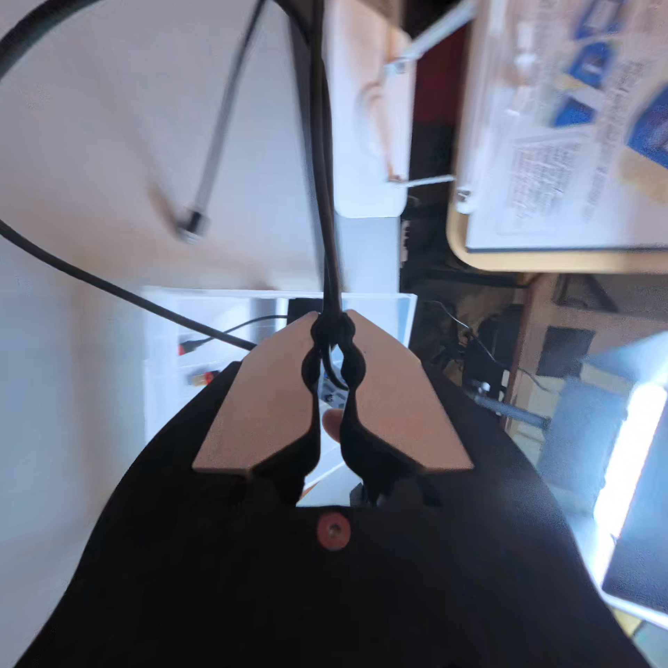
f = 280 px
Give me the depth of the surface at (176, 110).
22.7 cm

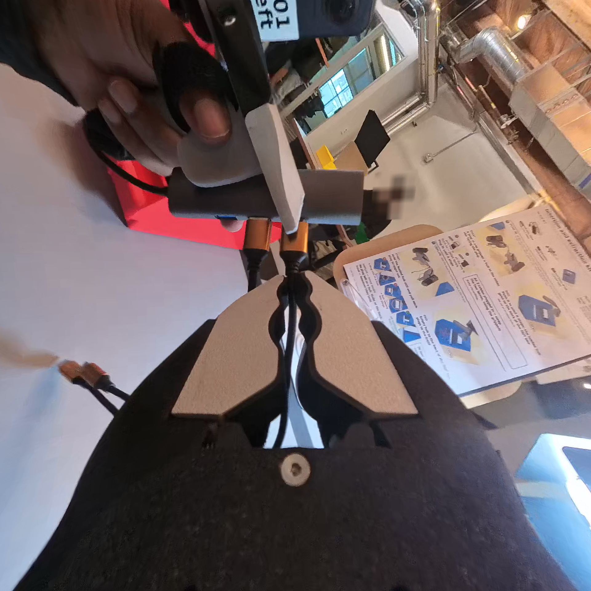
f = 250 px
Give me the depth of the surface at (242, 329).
9.1 cm

